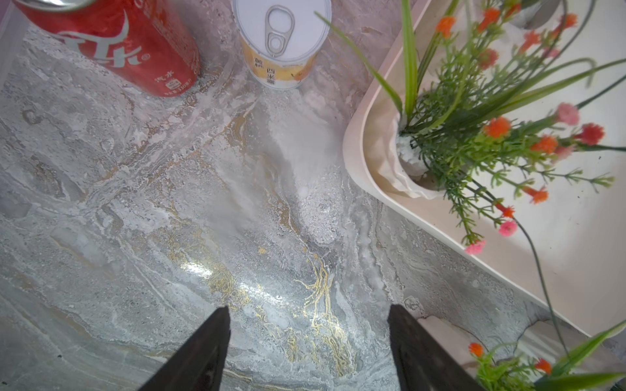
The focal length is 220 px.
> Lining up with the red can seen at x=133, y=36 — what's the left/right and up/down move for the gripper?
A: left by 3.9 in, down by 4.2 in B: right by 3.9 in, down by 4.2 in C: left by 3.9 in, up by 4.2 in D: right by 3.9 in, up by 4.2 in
C
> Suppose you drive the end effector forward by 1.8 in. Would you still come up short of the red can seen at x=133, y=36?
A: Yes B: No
A
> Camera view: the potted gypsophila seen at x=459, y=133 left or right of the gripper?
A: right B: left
A
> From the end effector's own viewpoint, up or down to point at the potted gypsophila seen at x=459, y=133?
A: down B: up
B
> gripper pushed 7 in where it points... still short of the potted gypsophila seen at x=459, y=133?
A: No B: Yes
A
